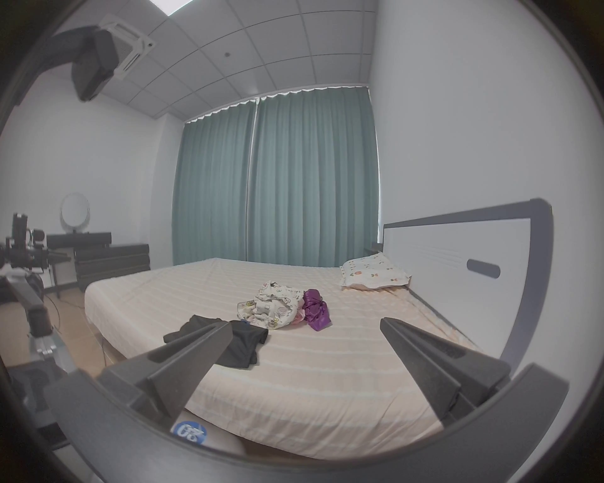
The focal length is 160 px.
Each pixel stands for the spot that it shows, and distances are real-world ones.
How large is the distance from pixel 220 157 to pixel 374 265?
2.564m

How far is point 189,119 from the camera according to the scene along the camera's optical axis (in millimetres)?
2266

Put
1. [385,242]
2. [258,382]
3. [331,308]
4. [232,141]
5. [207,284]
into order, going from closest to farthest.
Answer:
[258,382] → [331,308] → [207,284] → [385,242] → [232,141]

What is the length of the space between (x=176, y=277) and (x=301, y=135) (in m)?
2.158

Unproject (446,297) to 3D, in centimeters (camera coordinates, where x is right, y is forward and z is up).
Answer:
(60.9, 52.5, -23.1)

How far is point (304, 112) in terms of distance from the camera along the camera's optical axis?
1932mm

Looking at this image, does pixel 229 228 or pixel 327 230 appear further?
pixel 229 228

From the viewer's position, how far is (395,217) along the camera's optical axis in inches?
50.85

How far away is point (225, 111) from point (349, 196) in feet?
8.317

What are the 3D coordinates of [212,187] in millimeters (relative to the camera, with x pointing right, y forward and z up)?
(-1389, 2266, 849)

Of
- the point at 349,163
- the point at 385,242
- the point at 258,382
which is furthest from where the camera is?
the point at 349,163

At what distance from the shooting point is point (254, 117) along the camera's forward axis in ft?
6.776

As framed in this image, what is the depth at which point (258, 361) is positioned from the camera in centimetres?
39.1

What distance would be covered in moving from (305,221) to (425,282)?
1.512 meters

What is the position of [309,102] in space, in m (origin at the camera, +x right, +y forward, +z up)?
(0.114, 1.910, 2.002)

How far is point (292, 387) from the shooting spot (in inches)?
12.10

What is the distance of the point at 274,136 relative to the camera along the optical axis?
2030mm

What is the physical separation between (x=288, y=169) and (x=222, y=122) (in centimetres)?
156.3

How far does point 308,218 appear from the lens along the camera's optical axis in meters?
2.017

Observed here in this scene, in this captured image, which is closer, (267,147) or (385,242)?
(385,242)

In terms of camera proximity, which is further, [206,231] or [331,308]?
[206,231]

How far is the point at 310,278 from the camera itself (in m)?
1.261

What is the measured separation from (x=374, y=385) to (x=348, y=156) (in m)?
2.159
